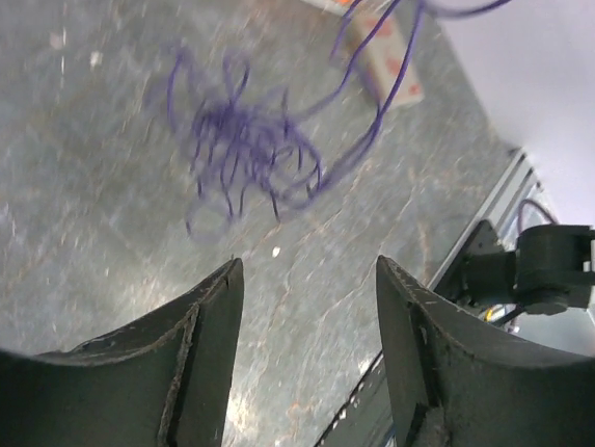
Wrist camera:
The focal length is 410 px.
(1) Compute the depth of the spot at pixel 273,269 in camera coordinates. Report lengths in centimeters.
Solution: 35.5cm, roughly.
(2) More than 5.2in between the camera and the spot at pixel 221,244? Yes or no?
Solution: yes
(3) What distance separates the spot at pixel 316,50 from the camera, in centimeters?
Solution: 43.5cm, roughly.
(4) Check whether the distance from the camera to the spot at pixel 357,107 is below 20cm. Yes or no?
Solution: no
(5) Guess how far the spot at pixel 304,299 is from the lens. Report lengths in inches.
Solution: Roughly 14.5in.
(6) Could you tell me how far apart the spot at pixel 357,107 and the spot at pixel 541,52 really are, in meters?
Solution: Somewhere around 0.332m.
